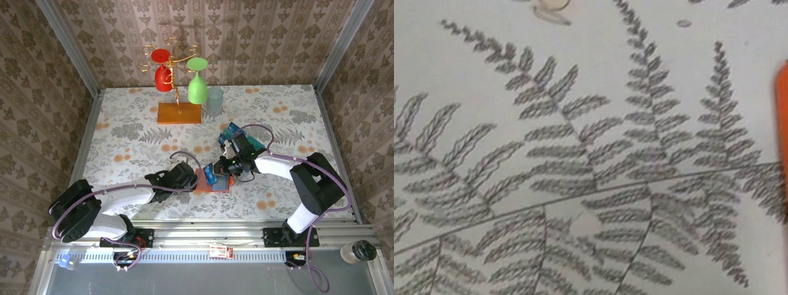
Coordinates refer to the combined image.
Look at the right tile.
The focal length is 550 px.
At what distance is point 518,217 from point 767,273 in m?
0.06

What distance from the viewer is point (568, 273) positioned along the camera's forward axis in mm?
129

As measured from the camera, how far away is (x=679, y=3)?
0.14 meters

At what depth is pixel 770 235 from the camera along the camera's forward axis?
0.13 metres

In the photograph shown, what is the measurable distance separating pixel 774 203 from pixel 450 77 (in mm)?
85

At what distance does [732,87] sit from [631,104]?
0.03m

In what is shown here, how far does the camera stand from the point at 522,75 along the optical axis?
0.14 meters

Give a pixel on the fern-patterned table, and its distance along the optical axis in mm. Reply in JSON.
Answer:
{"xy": [529, 28], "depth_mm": 140}

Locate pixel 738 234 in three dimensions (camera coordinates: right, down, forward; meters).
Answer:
(0.036, 0.021, 0.130)

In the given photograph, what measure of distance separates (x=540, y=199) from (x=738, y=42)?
6.4 cm

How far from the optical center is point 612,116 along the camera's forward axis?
136mm

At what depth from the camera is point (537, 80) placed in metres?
0.14

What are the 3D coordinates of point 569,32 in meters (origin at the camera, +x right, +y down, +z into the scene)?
(-0.005, -0.029, 0.140)

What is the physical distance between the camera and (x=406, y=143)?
0.14 meters

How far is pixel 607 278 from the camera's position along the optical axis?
129 mm
